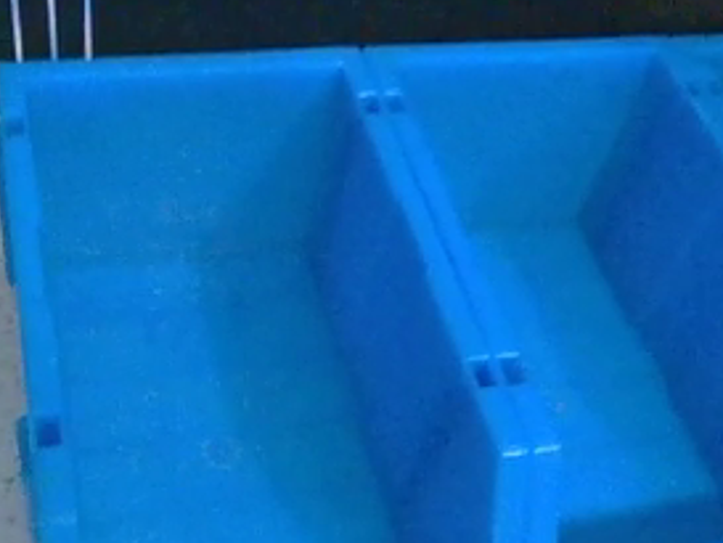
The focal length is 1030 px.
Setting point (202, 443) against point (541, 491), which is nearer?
point (541, 491)

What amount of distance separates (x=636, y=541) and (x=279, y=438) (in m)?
0.16

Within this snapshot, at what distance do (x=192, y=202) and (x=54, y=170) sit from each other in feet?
0.21

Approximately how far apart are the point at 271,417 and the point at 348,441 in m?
0.04

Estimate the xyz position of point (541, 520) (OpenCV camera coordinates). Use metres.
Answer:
(0.058, 0.081, 0.336)

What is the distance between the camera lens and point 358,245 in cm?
44.0

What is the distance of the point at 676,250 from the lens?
0.49 m

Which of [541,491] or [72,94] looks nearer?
[541,491]

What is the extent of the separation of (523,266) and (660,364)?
0.273 ft

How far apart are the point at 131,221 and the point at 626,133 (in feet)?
0.80

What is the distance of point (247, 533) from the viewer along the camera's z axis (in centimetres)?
40.8

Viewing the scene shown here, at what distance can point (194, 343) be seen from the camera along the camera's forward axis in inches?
18.24

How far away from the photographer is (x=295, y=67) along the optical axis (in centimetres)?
42.8

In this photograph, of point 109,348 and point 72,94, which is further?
point 109,348

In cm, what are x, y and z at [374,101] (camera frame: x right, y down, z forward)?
(0.5, -6.9, 42.8)

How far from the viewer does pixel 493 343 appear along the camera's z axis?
1.160 ft

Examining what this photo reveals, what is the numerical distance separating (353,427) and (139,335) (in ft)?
0.34

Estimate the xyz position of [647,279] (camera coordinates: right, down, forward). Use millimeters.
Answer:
(139, 4, 514)

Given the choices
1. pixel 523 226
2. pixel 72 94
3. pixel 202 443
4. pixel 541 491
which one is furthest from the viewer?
pixel 523 226

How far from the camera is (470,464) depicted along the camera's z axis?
0.35m

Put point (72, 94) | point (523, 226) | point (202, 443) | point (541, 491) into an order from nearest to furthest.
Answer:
point (541, 491) → point (72, 94) → point (202, 443) → point (523, 226)

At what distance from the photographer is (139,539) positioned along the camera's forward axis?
0.40 m

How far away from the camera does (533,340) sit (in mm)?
504
